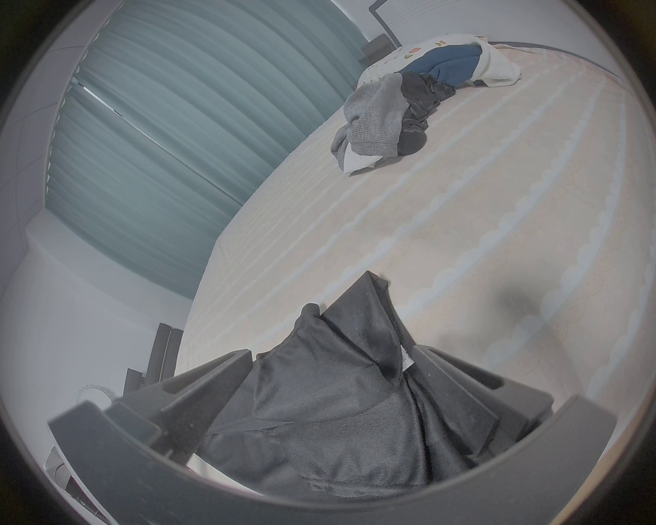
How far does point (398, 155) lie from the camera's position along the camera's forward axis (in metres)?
0.273

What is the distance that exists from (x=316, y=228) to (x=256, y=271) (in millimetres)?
200

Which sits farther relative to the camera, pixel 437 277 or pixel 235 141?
pixel 235 141

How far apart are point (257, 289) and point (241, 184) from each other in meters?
1.307

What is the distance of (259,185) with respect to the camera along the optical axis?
136.2 centimetres

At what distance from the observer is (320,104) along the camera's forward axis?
3.446 ft

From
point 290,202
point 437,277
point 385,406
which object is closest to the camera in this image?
point 385,406

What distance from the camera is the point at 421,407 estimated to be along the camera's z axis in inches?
3.78

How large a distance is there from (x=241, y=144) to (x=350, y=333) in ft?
4.942

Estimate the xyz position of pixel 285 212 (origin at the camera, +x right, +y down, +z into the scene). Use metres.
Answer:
(-0.119, -0.140, 0.478)

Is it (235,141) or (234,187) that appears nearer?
(235,141)

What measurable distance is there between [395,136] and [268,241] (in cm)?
37.4

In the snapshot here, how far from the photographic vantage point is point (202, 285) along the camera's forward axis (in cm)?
88.1

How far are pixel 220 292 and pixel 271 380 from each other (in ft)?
1.515

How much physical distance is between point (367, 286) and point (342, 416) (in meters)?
0.124

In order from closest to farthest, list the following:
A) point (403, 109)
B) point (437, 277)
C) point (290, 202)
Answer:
point (437, 277) < point (403, 109) < point (290, 202)

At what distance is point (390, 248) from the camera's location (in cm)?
19.8

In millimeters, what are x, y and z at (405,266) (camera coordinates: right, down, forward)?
(81, 4, 176)

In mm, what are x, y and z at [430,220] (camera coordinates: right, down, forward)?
(115, -47, 179)

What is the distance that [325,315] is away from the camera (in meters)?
0.199

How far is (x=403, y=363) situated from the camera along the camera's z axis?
0.125 m

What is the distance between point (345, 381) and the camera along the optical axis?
13.2 cm

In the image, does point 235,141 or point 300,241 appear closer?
point 300,241
